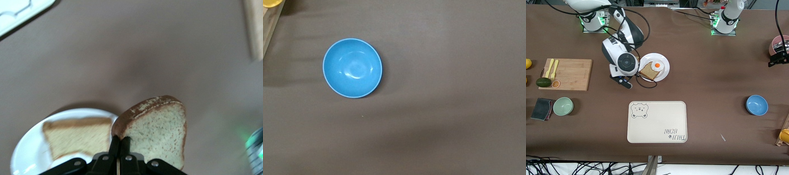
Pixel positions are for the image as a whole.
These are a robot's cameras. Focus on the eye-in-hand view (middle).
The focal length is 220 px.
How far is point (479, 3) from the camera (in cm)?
53.0
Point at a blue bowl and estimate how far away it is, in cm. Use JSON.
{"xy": [351, 68], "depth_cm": 53.7}
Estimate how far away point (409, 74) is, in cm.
55.8
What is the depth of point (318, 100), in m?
0.564
